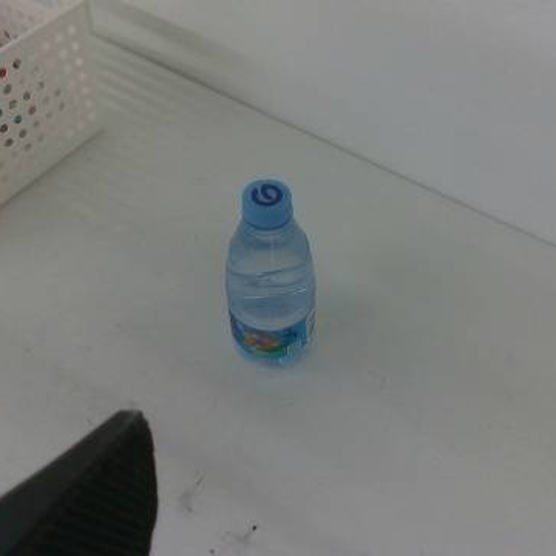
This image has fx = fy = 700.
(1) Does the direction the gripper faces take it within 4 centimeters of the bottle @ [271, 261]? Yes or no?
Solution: No
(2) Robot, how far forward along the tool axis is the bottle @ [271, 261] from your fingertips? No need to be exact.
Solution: ~0.33 meters
